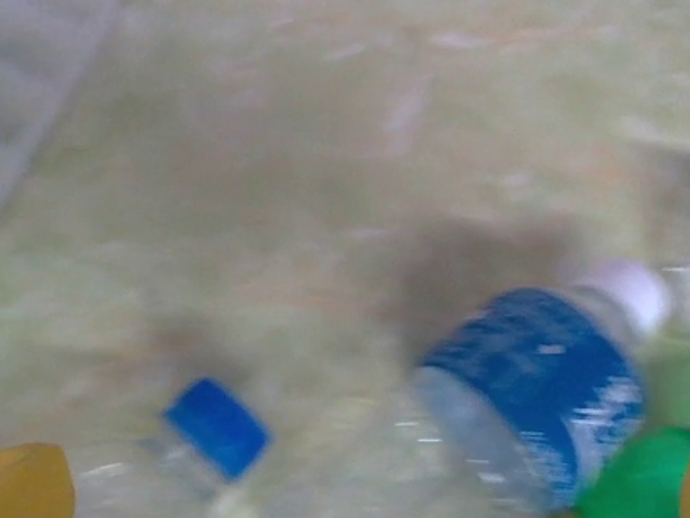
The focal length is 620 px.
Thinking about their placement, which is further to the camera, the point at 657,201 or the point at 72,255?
the point at 657,201

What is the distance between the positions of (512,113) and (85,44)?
17.7cm

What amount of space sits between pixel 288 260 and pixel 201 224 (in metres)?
0.03

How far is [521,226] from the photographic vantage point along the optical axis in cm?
26.2

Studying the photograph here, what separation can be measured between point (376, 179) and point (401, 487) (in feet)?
0.39

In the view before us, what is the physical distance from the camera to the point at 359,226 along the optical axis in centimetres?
24.2

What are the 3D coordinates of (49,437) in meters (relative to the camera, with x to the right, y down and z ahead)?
(-0.094, 0.056, 0.198)

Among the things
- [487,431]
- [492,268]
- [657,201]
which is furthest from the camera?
[657,201]

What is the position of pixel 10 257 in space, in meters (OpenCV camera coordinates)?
(-0.111, -0.001, 0.207)

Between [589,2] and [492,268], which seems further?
[589,2]

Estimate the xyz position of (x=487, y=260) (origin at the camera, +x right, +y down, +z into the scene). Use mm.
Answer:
(59, 1, 254)

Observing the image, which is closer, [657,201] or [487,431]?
[487,431]

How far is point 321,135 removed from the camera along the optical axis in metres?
0.25

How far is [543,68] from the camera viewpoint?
0.932 feet

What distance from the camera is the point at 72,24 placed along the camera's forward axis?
0.22 meters

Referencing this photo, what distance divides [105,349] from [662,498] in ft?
0.63

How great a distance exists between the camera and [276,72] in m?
0.25

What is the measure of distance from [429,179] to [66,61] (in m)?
0.14

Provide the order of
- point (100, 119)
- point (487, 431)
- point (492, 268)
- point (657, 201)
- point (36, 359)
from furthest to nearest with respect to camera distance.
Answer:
point (657, 201) → point (492, 268) → point (100, 119) → point (36, 359) → point (487, 431)

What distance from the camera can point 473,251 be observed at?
25.3 cm

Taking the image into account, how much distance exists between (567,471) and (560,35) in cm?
20.9

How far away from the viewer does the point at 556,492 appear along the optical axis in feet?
0.59

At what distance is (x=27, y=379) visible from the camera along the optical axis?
20.0 centimetres
